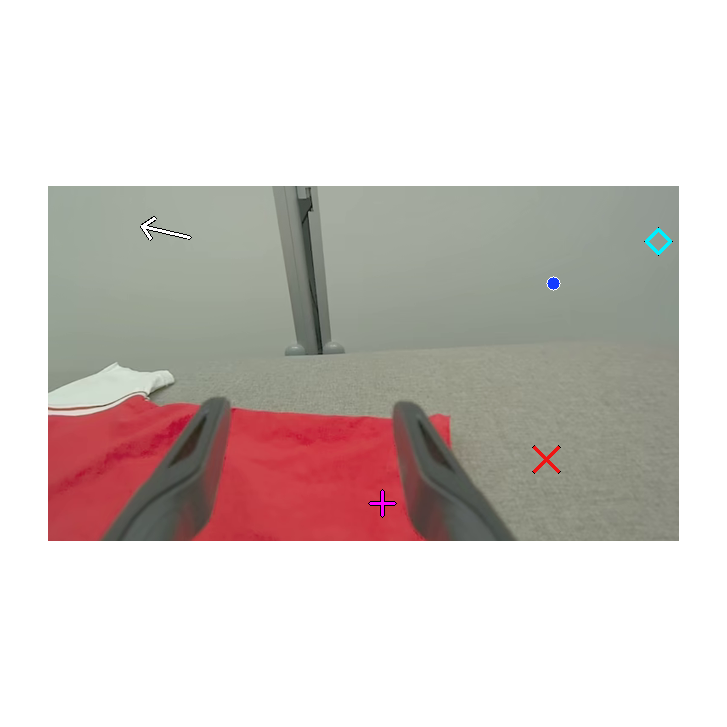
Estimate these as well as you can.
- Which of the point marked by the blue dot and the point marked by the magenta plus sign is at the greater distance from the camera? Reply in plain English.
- Comparing how far the point marked by the blue dot and the point marked by the magenta plus sign are from the camera, the farther is the point marked by the blue dot.
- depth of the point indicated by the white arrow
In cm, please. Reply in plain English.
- The point indicated by the white arrow has a depth from the camera of 64.9 cm.
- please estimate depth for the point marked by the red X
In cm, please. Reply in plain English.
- The estimated depth of the point marked by the red X from the camera is 28.1 cm.
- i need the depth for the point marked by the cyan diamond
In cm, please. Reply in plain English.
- The point marked by the cyan diamond sits 64.7 cm from the camera.
